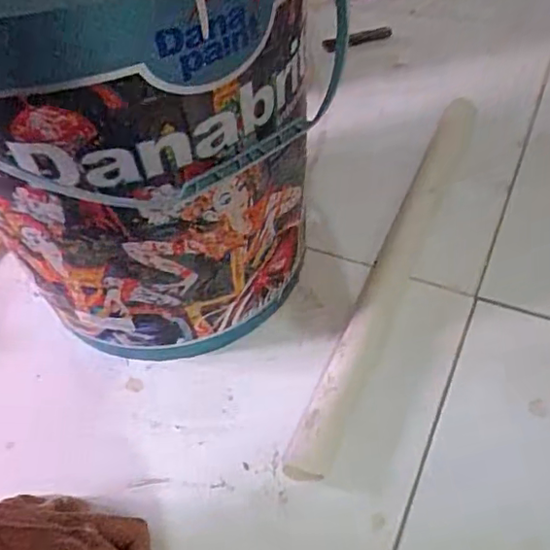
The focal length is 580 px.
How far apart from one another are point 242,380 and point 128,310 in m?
0.112

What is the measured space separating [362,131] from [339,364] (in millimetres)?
354

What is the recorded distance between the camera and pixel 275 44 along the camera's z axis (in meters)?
0.340

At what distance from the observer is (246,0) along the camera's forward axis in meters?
0.297

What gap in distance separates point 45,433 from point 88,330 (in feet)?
0.290

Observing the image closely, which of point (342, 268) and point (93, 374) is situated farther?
point (342, 268)

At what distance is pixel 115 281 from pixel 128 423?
0.128 m

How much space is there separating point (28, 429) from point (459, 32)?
76.9cm

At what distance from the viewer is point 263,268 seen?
0.467 m

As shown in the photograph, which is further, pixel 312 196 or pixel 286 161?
pixel 312 196

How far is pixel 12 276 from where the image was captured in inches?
22.42

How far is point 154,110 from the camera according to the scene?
1.018 ft

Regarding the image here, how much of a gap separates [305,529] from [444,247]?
0.974 feet

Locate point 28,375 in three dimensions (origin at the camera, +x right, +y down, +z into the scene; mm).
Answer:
(-215, 88, 507)

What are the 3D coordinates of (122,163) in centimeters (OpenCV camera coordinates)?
(-8.6, -6.3, 32.9)

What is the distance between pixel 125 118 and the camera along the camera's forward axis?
1.010 feet

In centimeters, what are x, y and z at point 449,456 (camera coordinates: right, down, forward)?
(13.2, 13.7, 43.9)

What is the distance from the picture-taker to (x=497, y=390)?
1.517 feet

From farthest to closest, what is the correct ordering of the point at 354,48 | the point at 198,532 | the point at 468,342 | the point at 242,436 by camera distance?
the point at 354,48
the point at 468,342
the point at 242,436
the point at 198,532

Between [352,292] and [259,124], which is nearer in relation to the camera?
[259,124]

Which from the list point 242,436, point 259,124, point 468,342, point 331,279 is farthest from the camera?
point 331,279

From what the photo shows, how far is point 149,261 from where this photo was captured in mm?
399

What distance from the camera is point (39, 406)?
1.596 feet
